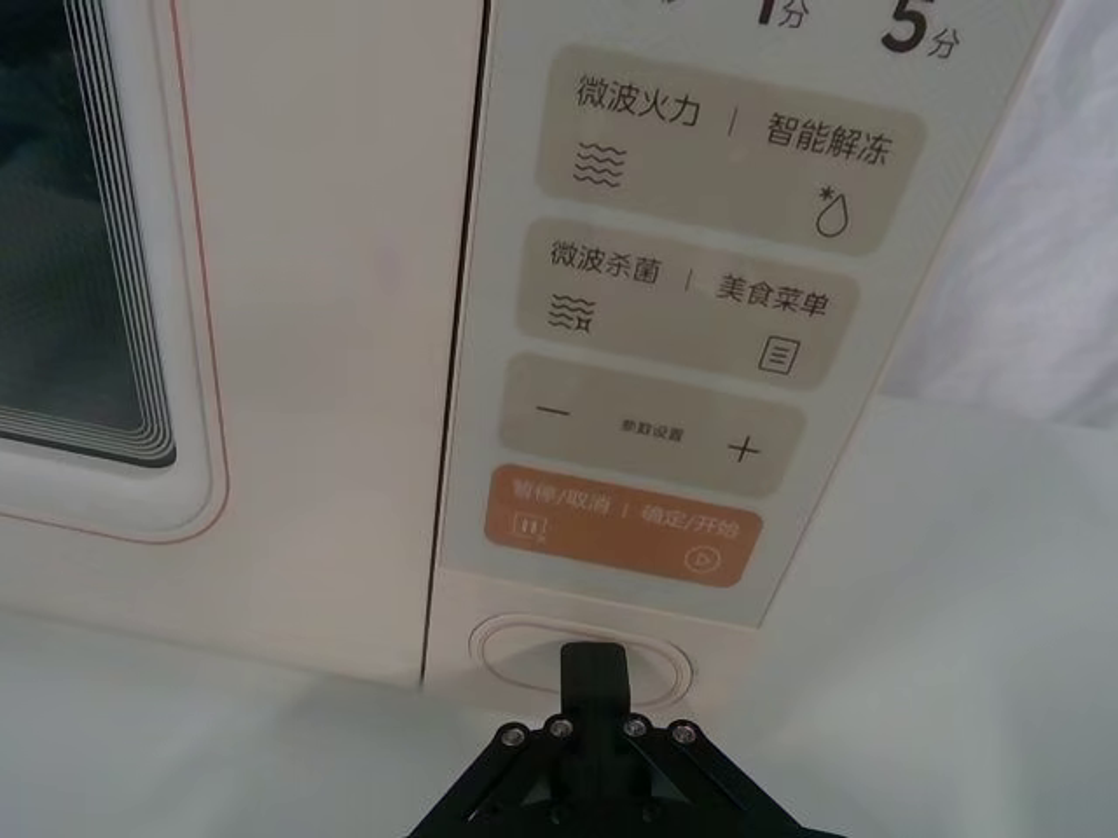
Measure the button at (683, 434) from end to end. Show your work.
Real span ≈ 5.8 cm
Edges: (505, 400), (790, 455)
Span in the image = sqrt((790 - 505)^2 + (455 - 400)^2) = 290 px
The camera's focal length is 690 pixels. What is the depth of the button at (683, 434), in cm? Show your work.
Distance = focal length * real span / span in the image = 690 * 5.8 / 290 = 13.8 cm
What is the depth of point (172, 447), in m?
0.157
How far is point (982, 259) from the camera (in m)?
0.463
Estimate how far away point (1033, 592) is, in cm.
30.0
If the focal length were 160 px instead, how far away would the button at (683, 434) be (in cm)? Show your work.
Distance = focal length * real span / span in the image = 160 * 5.8 / 290 = 3.2 cm
